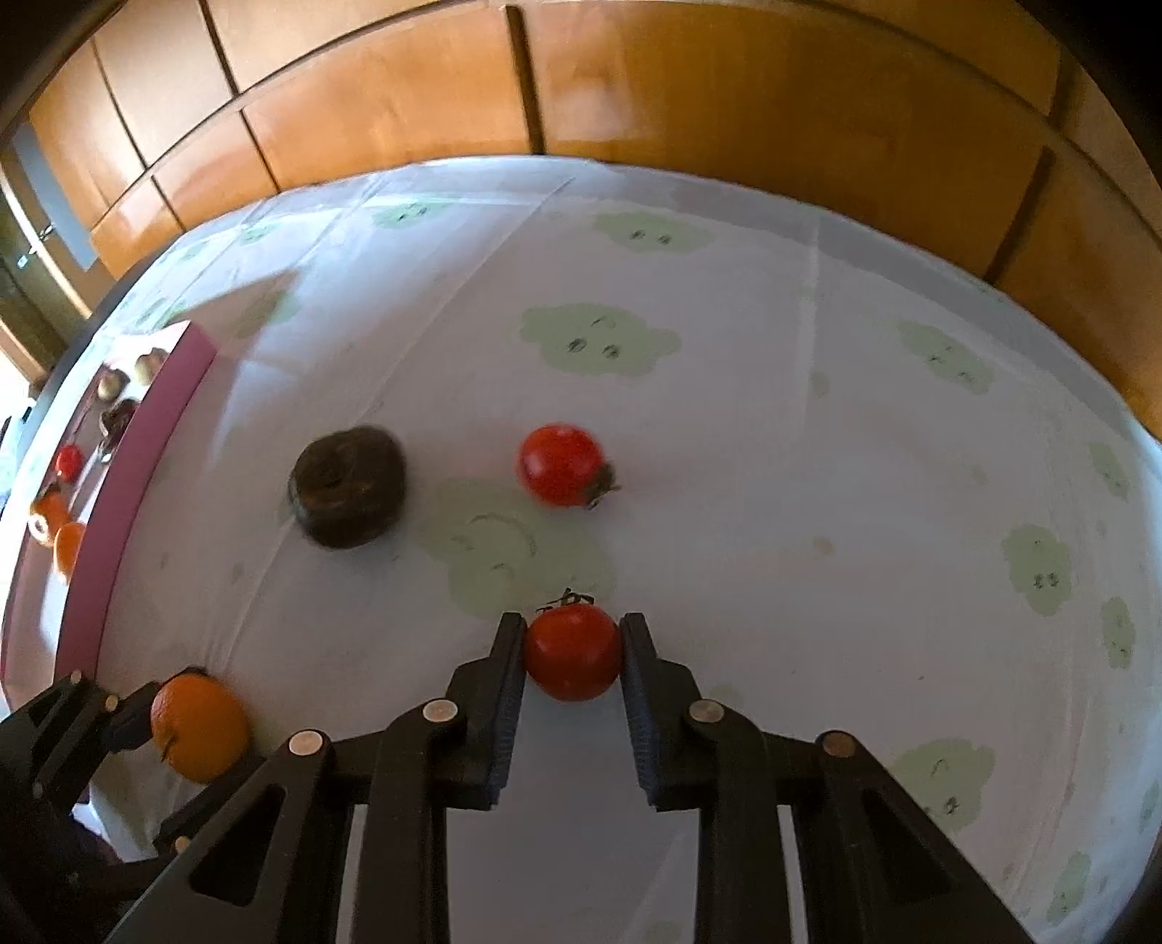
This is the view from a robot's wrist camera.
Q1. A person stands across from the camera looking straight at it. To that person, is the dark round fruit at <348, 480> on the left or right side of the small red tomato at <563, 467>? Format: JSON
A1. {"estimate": "right"}

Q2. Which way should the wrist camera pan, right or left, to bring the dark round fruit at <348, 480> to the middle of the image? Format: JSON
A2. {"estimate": "left"}

